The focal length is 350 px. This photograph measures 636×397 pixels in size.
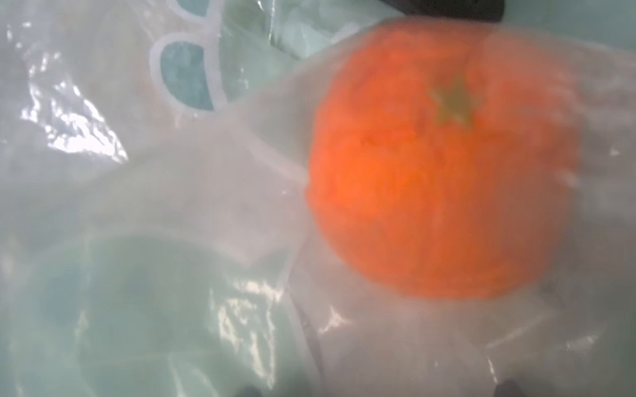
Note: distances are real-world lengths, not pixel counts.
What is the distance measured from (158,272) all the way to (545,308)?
124mm

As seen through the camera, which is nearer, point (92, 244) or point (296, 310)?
point (296, 310)

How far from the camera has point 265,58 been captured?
0.137m

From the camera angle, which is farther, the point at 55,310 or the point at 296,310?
the point at 55,310

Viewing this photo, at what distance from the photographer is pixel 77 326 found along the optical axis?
0.128 m

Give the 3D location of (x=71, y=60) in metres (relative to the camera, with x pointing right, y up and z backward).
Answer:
(-0.096, 0.051, -0.155)

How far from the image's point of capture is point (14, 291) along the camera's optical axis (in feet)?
0.448

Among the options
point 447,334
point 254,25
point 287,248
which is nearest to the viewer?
point 447,334

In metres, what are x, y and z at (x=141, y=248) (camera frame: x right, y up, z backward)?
(-0.059, -0.016, -0.130)

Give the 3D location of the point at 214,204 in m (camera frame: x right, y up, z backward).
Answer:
(-0.035, -0.002, -0.129)

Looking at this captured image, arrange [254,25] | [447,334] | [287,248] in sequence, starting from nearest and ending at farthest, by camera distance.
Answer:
[447,334], [287,248], [254,25]

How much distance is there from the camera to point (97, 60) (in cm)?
15.2

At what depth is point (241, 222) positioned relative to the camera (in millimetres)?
125

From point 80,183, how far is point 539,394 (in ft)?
0.549

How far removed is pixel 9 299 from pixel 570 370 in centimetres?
18.2

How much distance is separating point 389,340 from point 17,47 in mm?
181

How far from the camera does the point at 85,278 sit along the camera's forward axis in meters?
0.133

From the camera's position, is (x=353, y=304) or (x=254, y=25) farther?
(x=254, y=25)

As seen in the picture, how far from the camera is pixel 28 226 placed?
14.3cm

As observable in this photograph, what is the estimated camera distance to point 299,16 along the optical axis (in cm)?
13.7

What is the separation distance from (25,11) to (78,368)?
0.449 ft

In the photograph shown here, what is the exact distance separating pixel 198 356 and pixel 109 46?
117 mm

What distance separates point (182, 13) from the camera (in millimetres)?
147
